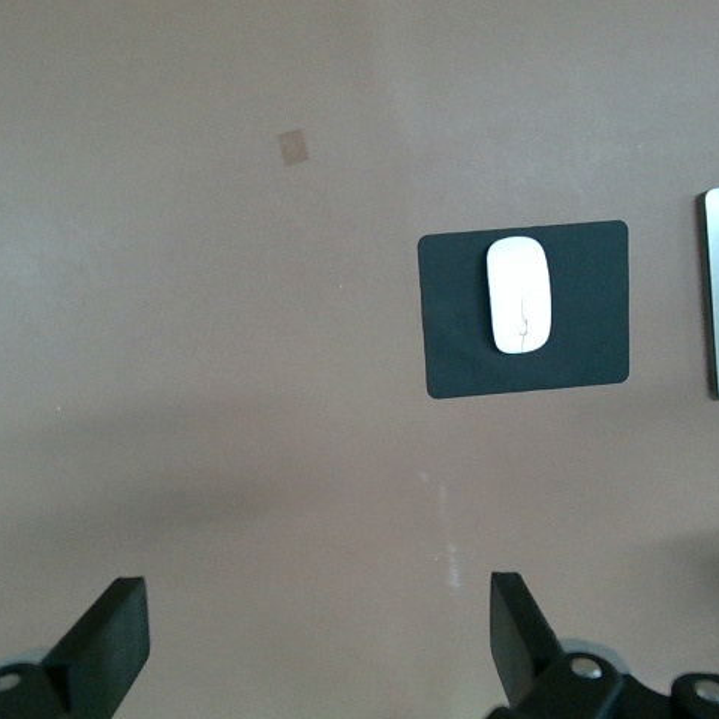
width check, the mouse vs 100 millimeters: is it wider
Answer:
No
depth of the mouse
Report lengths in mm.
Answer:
563 millimeters
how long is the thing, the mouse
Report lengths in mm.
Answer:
112 millimeters
